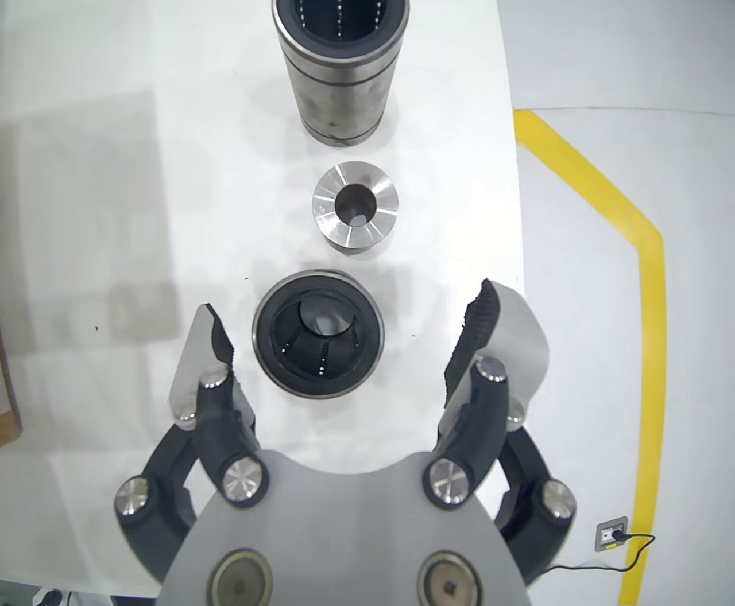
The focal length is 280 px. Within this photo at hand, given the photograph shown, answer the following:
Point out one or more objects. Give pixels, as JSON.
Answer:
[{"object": "edge-side bearing", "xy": [318, 341]}]

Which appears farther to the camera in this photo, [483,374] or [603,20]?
[603,20]

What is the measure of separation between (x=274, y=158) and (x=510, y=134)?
149 millimetres

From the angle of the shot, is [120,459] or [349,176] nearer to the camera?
[349,176]

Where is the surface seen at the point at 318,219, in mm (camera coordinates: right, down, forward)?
(-17, -32, 124)

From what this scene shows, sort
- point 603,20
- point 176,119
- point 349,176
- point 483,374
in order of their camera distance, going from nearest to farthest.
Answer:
point 483,374 → point 349,176 → point 176,119 → point 603,20

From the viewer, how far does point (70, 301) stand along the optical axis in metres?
0.169

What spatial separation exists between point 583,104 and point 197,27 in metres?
1.059

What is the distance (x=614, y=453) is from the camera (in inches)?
31.58

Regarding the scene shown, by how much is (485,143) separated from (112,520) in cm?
36.9

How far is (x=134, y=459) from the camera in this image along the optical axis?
7.02 inches

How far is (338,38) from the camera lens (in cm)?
13.0

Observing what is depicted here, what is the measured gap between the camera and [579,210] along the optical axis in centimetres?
76.7

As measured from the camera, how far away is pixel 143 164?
16.3cm

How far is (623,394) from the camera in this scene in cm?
79.3

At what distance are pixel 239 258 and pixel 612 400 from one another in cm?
114.0

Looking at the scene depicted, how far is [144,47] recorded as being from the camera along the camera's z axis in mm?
156

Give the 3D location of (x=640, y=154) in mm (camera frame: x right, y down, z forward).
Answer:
(882, -422, 758)
